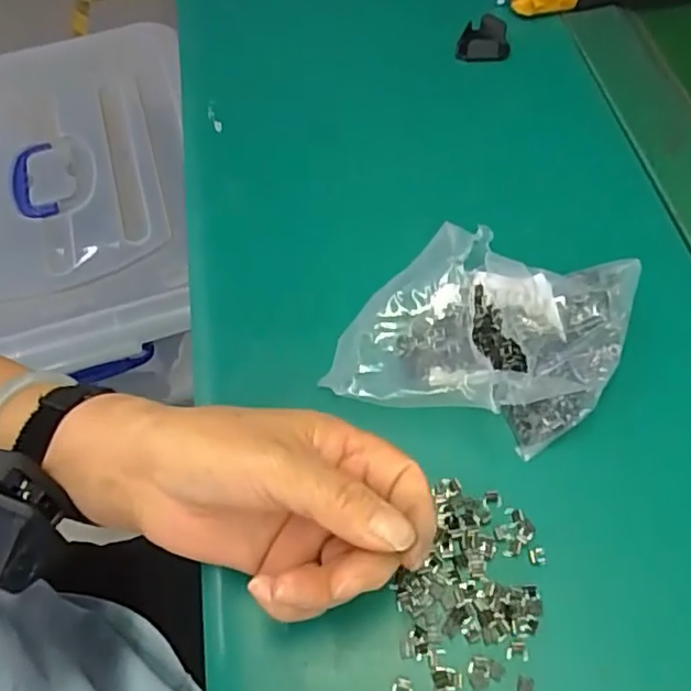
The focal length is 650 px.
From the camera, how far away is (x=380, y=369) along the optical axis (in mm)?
340

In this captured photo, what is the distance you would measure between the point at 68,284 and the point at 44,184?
19.5 centimetres

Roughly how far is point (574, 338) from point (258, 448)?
180 millimetres

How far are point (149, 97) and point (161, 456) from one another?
1.002 m

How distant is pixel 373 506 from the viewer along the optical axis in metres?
0.247

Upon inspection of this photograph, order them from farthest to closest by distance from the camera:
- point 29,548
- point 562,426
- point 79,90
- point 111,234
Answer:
point 79,90
point 111,234
point 562,426
point 29,548

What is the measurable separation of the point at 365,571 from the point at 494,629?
8.5 centimetres

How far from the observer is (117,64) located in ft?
3.605

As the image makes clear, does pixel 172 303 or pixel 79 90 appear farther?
pixel 79 90

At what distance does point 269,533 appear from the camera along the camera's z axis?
0.276 m

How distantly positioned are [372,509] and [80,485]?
0.126 meters

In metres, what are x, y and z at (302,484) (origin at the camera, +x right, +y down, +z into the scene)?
(-0.016, 0.052, 0.245)

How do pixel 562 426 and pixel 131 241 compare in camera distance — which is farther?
pixel 131 241

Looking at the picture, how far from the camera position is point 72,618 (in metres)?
0.415

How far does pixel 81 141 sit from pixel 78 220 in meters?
0.154

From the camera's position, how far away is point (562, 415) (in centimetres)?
32.8

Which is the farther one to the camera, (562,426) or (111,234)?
(111,234)

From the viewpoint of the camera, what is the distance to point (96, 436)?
0.274 meters

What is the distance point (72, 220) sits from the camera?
92.1cm

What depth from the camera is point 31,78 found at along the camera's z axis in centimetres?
109.5

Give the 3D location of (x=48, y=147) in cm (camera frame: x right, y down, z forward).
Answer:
(-44.5, -29.7, 98.1)

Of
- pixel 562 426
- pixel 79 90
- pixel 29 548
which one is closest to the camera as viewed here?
pixel 29 548

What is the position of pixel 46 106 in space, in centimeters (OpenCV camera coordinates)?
(-49.7, -39.8, 108.6)
